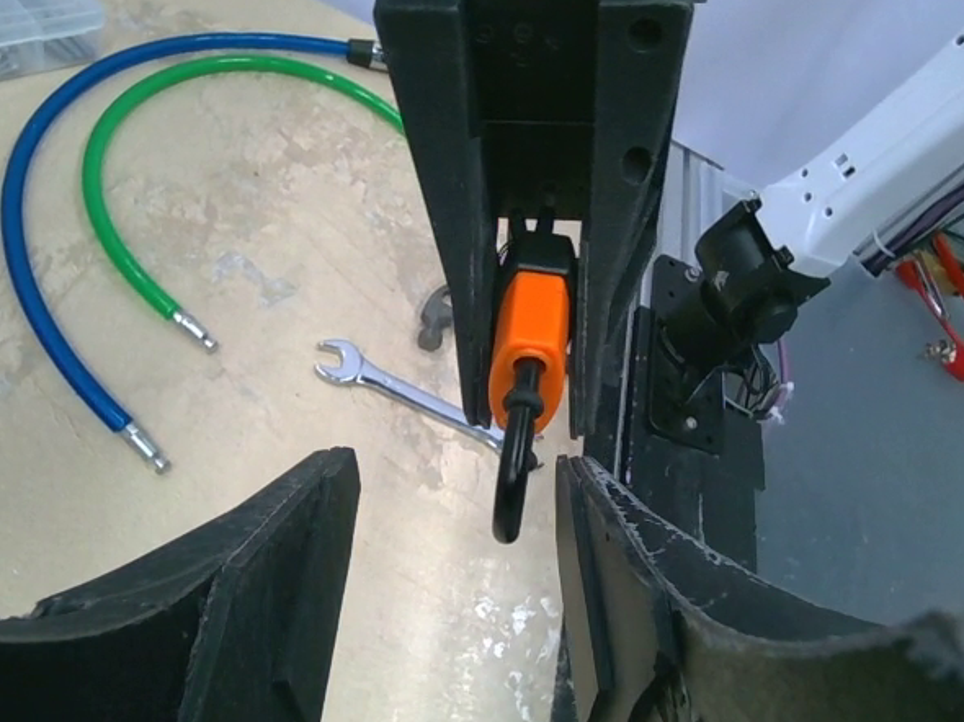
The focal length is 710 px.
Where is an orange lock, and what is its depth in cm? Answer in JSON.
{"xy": [535, 307], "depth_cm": 18.9}
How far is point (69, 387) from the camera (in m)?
0.400
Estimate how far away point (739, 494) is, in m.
0.554
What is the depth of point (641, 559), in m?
0.087
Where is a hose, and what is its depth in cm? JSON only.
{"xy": [170, 77], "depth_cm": 55.0}
